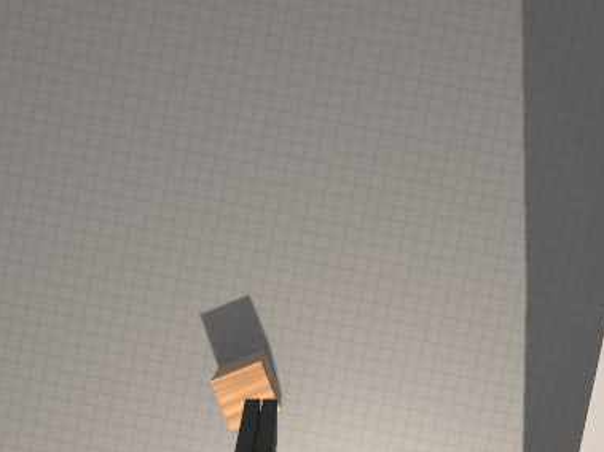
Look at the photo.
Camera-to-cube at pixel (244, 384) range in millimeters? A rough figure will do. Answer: About 349 millimetres
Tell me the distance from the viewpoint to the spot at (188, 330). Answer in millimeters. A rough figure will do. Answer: About 385 millimetres
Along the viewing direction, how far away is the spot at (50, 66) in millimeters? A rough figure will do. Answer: About 388 millimetres
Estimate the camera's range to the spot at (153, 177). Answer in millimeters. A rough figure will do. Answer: About 387 millimetres
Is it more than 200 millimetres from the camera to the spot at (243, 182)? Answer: Yes
